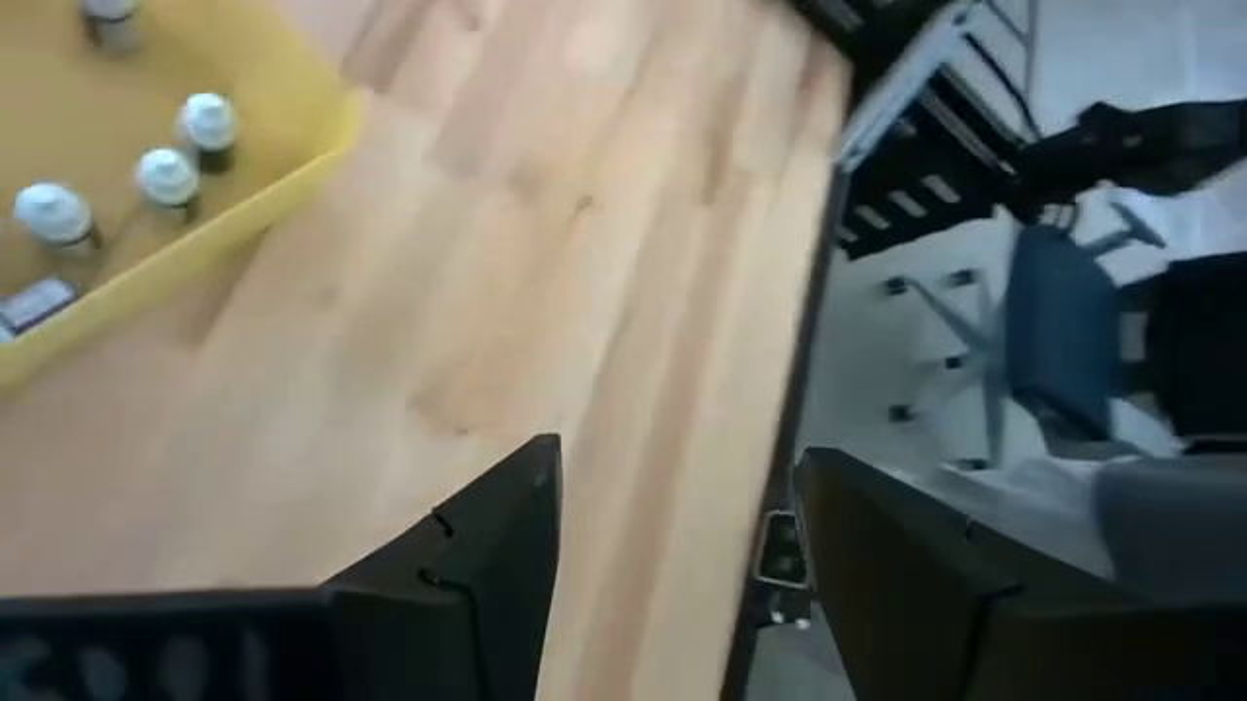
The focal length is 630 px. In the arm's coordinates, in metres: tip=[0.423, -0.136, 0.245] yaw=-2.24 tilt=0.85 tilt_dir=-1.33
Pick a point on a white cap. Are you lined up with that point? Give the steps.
White cap: pixel (49, 207)
Spot straight below the gripper: (370, 516)
Gap right in the picture ~ -0.125 m
Gap up in the picture ~ 0.097 m
Picture right, in the arm's axes = (cos(yaw), sin(yaw)) = (cos(-2.24), sin(-2.24)) = (-0.620, -0.784)
Picture up, in the arm's axes = (-sin(yaw), cos(yaw)) = (0.784, -0.620)
Move = gap right * picture right + gap up * picture up = -0.125 * (-0.620, -0.784) + 0.097 * (0.784, -0.620) = (0.154, 0.038) m
Goal = tip + move = (0.423, -0.136) + (0.154, 0.038) = (0.577, -0.098) m
Length of the move = sqrt(0.154**2 + 0.038**2) = 0.159 m
Lined up (within 0.02 m)? 0.159 >= 0.02, so no
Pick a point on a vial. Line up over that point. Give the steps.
Vial: pixel (205, 117)
Spot straight below the gripper: (370, 516)
Gap right in the picture ~ -0.089 m
Gap up in the picture ~ 0.146 m
Picture right, in the arm's axes = (cos(yaw), sin(yaw)) = (cos(-2.24), sin(-2.24)) = (-0.620, -0.784)
Picture up, in the arm's axes = (-sin(yaw), cos(yaw)) = (0.784, -0.620)
Move = gap right * picture right + gap up * picture up = -0.089 * (-0.620, -0.784) + 0.146 * (0.784, -0.620) = (0.170, -0.021) m
Goal = tip + move = (0.423, -0.136) + (0.170, -0.021) = (0.593, -0.157) m
Length of the move = sqrt(0.170**2 + (-0.021)**2) = 0.171 m
Lined up before the move (within 0.02 m)? 0.171 >= 0.02, so no
